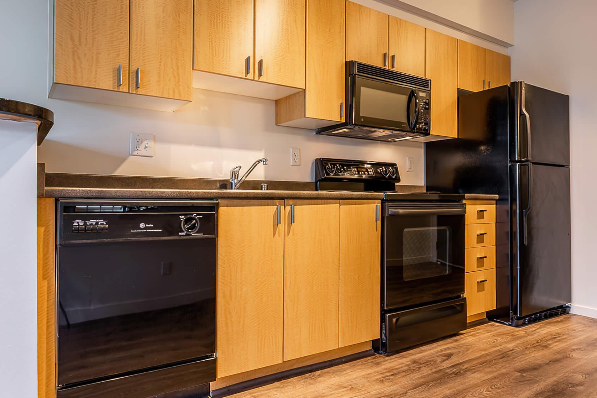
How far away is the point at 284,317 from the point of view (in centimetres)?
203

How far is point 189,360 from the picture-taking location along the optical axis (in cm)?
173

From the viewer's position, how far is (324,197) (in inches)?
87.1

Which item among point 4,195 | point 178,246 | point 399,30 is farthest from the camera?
point 399,30

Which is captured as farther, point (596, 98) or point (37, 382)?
point (596, 98)

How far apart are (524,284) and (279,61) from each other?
93.7 inches

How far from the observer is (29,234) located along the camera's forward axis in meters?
1.36

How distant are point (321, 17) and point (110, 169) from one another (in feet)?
5.03

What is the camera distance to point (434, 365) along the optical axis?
2.28 metres

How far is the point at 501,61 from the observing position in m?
3.92

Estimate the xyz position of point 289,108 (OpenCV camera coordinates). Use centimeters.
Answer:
(-6, -56, 266)

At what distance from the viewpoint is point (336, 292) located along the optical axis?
2245 mm

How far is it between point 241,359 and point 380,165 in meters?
1.89

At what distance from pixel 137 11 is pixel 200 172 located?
2.85ft

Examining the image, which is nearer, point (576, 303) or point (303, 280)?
point (303, 280)

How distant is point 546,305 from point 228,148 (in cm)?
271

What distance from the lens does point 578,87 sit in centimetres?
353

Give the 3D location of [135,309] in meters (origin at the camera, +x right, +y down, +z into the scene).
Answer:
(-0.64, 0.43, 1.59)

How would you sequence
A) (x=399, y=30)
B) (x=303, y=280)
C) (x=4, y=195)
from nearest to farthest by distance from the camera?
(x=4, y=195) < (x=303, y=280) < (x=399, y=30)

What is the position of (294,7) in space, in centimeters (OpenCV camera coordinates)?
(-3, -110, 249)

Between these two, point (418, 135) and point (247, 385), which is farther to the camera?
point (418, 135)

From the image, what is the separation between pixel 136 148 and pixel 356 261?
1346 mm

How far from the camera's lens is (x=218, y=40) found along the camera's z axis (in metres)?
2.21
